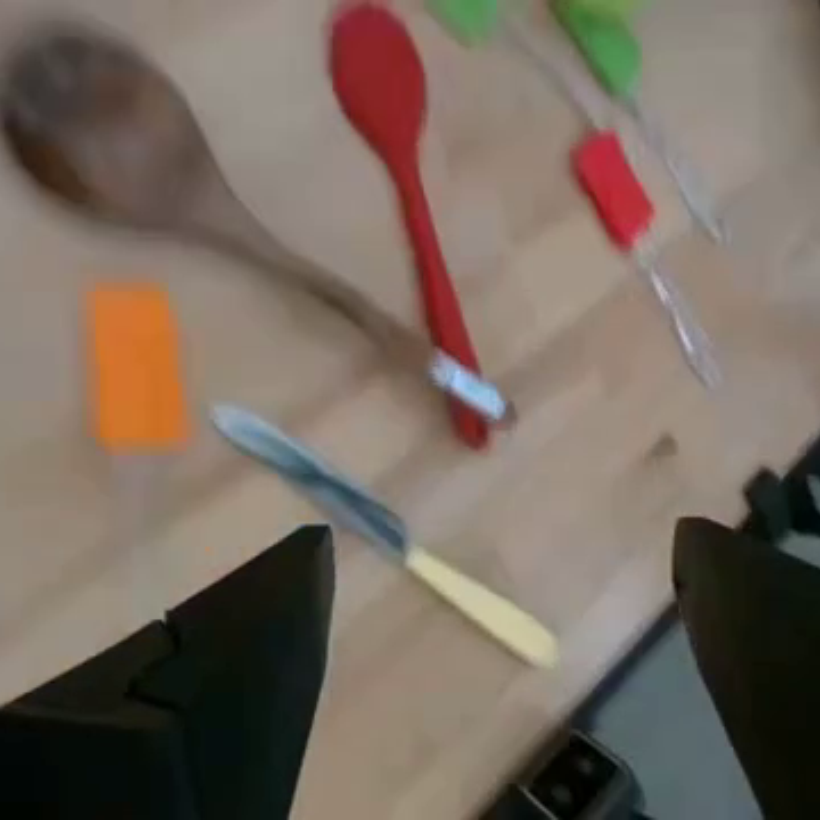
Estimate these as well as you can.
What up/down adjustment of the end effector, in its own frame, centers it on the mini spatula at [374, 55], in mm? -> 92 mm up.
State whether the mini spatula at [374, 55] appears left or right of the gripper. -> Left.
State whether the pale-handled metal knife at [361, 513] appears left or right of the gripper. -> Left.
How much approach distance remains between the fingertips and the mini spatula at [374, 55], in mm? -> Approximately 238 mm.
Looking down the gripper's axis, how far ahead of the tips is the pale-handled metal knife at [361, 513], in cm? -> Approximately 19.1 cm.
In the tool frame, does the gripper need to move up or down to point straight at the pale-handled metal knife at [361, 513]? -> Down.
